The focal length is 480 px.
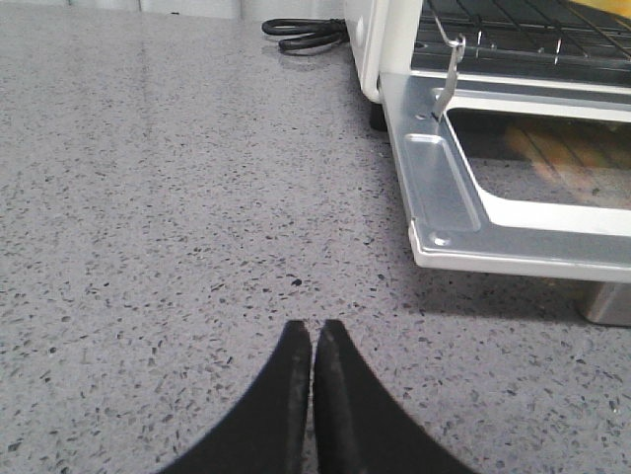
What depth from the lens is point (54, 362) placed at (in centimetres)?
16.5

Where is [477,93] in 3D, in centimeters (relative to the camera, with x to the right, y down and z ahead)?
(9.5, -7.2, 28.6)

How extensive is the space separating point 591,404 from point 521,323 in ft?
0.12

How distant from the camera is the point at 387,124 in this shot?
10.04 inches

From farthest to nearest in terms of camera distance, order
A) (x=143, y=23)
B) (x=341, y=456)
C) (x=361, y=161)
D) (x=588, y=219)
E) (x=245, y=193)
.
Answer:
(x=143, y=23)
(x=361, y=161)
(x=245, y=193)
(x=588, y=219)
(x=341, y=456)

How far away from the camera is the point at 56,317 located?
181 mm

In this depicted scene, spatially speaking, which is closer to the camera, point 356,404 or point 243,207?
point 356,404

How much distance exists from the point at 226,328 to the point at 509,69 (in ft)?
0.84

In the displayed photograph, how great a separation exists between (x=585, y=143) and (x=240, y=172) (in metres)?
0.24

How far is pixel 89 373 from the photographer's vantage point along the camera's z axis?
16.2 cm

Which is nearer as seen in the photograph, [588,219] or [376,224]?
[588,219]

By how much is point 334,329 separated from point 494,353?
10.3 cm

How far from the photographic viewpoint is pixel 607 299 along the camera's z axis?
186 millimetres

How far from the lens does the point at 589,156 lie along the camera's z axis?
1.068 ft

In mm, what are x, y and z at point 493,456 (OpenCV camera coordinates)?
(54, 73, 148)

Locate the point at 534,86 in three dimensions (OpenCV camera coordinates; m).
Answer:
(0.135, -0.079, 0.301)

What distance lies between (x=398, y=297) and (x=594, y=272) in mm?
71

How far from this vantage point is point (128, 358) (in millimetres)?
168

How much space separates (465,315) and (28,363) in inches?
6.30

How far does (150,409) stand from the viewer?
153 millimetres

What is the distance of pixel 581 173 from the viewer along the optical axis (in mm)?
305

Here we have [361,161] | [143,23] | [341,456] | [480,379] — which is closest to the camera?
[341,456]

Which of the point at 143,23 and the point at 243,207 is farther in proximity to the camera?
the point at 143,23
